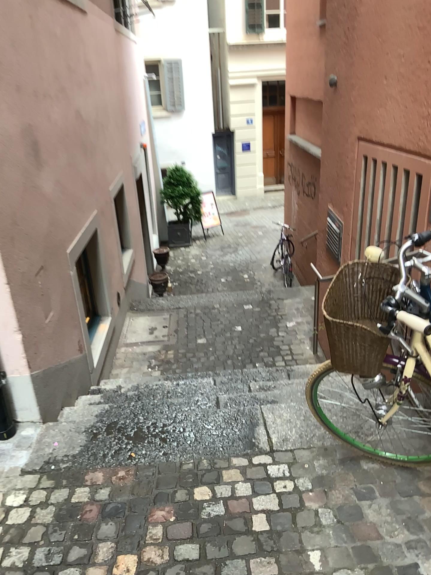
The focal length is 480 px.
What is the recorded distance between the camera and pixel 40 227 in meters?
2.93

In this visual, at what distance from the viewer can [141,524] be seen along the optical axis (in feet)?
6.67

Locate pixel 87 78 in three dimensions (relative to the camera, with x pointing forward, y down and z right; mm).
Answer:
(4513, -1972, -1207)

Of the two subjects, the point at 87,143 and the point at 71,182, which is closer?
the point at 71,182

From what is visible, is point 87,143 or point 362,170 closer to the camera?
point 362,170

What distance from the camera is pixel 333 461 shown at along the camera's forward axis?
2.32m

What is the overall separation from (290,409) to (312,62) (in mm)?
2934

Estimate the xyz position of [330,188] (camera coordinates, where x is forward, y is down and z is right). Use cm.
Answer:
(429, -88, 103)

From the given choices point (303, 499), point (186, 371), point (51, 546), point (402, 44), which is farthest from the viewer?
point (186, 371)

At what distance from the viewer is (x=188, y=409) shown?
2.93m

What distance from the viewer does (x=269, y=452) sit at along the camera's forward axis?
2.42m

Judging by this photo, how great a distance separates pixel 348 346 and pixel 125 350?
3.41m

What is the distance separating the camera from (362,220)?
3.39m

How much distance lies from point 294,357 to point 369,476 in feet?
7.81

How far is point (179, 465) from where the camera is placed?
7.76 feet

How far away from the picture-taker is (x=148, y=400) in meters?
3.12

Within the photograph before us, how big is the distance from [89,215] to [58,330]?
154 cm

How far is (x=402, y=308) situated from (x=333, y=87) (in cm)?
287

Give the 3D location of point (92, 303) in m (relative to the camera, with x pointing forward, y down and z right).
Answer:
(4.44, 0.15, -1.14)

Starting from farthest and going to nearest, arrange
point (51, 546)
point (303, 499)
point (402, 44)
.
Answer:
point (402, 44) > point (303, 499) > point (51, 546)

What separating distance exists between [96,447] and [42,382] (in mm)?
529

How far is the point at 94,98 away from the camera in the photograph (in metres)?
4.82

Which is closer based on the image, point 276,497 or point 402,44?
point 276,497
